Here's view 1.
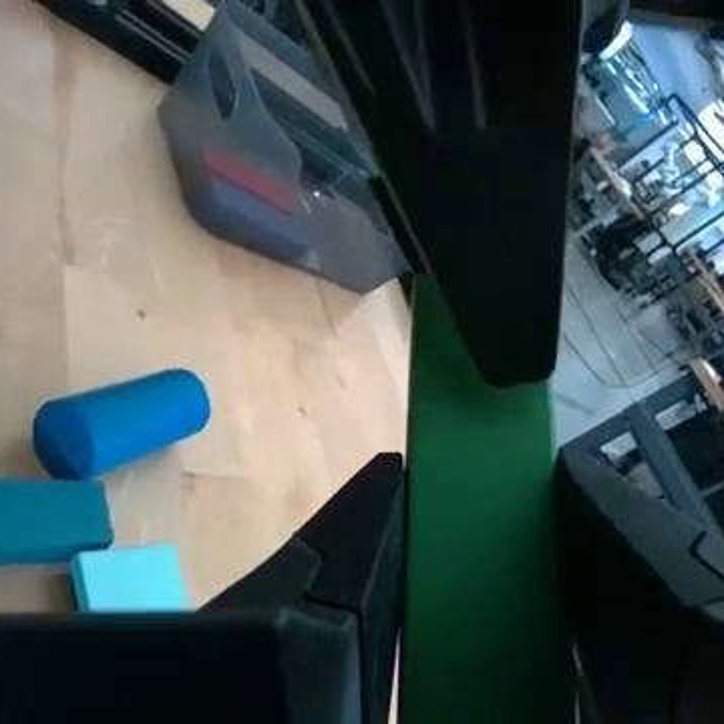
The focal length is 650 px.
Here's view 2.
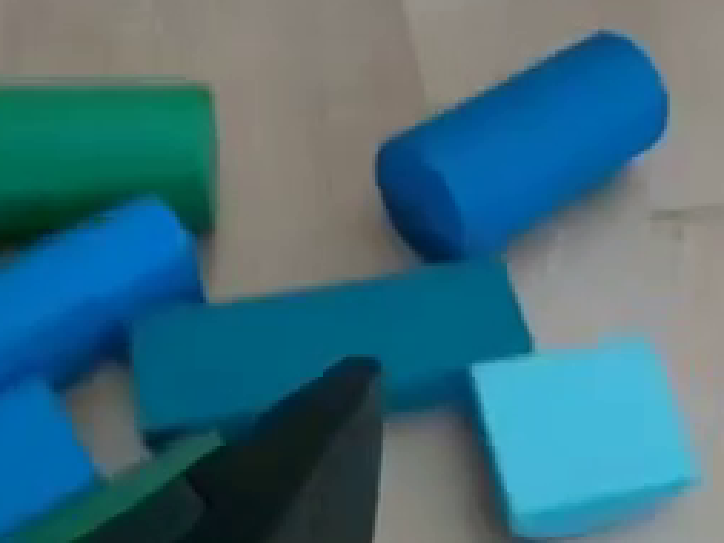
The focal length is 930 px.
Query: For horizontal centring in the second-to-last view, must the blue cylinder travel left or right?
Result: right
